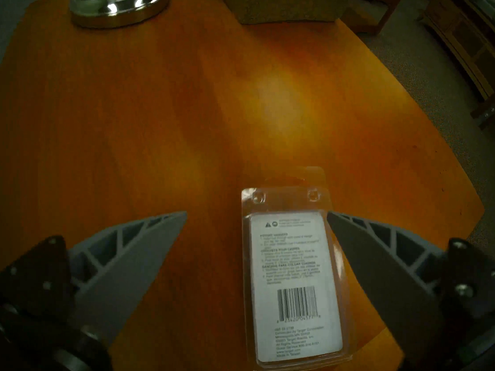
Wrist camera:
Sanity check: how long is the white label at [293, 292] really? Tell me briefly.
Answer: Looks like 98 mm.
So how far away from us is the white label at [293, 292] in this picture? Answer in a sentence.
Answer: That's 137 mm.
